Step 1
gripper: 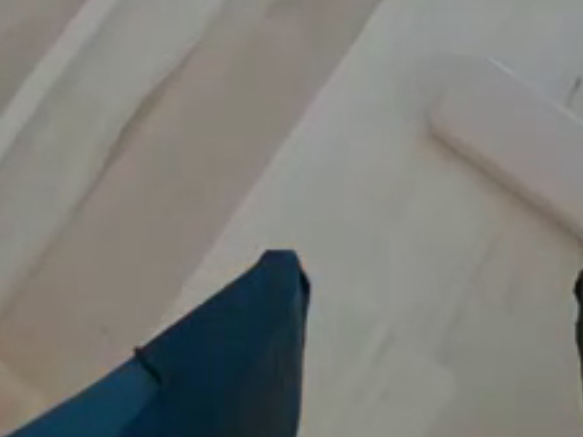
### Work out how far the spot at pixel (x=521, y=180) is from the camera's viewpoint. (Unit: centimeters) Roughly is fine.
about 27 centimetres

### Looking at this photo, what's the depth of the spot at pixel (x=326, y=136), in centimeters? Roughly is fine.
about 29 centimetres

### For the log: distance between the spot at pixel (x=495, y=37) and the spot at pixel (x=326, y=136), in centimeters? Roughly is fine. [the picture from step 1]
about 7 centimetres

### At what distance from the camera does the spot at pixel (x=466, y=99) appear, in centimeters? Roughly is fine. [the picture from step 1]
about 28 centimetres

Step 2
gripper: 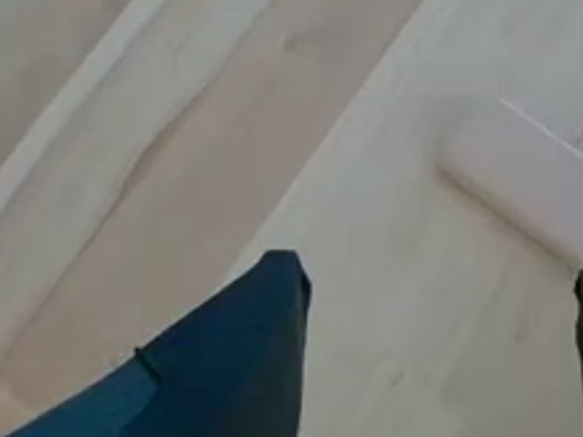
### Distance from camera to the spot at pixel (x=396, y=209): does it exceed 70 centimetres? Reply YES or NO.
NO

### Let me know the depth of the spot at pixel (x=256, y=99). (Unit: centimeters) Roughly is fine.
about 31 centimetres

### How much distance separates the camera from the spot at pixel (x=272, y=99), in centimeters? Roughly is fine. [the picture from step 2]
about 31 centimetres

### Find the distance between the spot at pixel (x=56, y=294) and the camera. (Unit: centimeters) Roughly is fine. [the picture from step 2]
about 30 centimetres

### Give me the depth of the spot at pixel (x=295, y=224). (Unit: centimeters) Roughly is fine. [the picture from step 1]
about 29 centimetres

